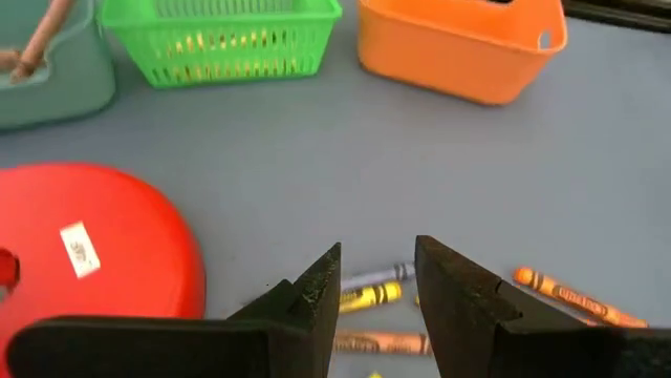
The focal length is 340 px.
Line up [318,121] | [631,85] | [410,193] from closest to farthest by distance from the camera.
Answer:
1. [410,193]
2. [318,121]
3. [631,85]

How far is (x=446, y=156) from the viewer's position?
0.238 metres

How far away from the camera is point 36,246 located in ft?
0.478

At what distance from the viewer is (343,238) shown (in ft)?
0.635

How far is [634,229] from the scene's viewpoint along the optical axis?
0.716 feet

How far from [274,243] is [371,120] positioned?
12.0cm

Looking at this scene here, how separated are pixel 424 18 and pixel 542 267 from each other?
0.243m

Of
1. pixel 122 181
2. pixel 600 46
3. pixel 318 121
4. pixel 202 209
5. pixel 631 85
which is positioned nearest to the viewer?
pixel 122 181

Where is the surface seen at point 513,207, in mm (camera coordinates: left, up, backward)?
(-113, -10, -219)

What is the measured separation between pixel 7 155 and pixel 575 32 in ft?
1.636

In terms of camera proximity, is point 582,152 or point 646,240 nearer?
point 646,240

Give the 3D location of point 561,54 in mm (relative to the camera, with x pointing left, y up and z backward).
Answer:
(-219, 136, -330)

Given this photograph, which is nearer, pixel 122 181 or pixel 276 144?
pixel 122 181

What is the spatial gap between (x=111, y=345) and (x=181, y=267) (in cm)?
12.6

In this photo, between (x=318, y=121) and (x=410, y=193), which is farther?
(x=318, y=121)

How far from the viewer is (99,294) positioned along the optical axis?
138 millimetres

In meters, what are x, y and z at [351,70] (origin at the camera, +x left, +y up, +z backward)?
(-0.011, 0.101, -0.283)

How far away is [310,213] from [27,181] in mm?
142

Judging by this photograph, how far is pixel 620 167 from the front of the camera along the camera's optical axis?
0.250m

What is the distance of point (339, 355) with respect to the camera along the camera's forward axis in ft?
0.519

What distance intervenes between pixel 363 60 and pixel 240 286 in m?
0.201

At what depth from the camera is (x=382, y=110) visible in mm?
259

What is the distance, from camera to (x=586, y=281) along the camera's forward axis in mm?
193
